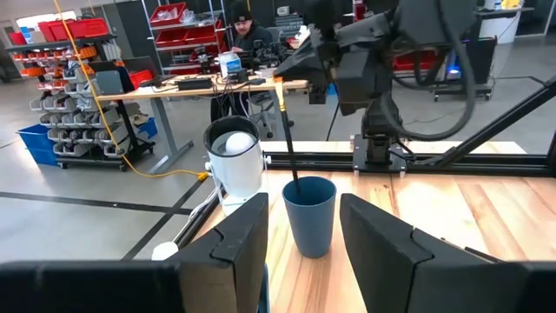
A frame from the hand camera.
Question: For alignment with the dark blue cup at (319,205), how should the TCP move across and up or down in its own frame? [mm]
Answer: 45 millimetres to the right and 146 millimetres down

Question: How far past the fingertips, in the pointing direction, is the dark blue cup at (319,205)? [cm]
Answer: 26.1 centimetres

